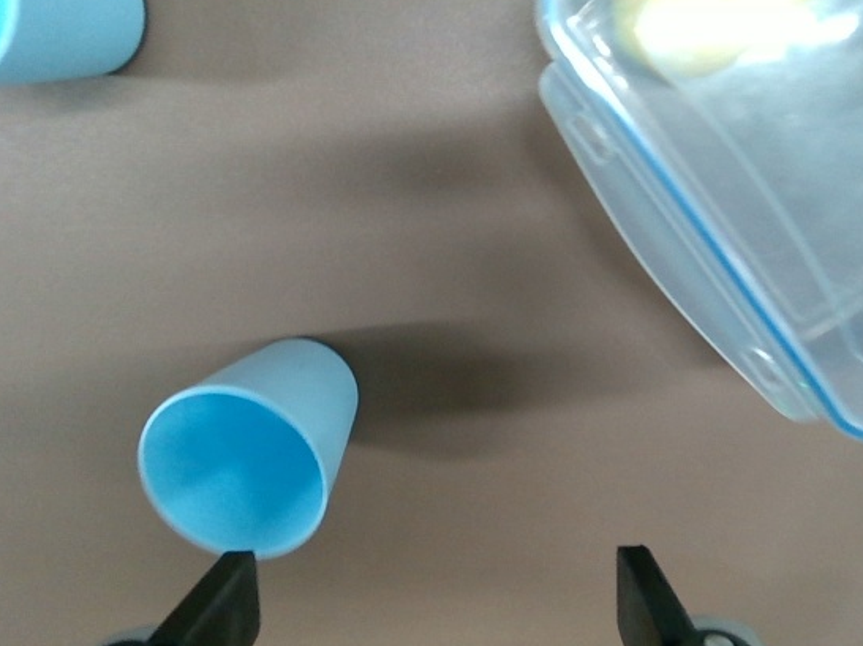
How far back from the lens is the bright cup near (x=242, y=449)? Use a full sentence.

As far as I can tell, the bright cup near (x=242, y=449) is 287 mm from the camera.

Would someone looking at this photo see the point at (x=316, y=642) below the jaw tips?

Yes.

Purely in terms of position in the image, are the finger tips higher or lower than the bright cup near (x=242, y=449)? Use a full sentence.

In the image, the finger tips appear lower than the bright cup near (x=242, y=449).

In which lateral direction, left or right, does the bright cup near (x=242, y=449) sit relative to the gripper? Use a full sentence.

With the gripper as reference, the bright cup near (x=242, y=449) sits to the left.

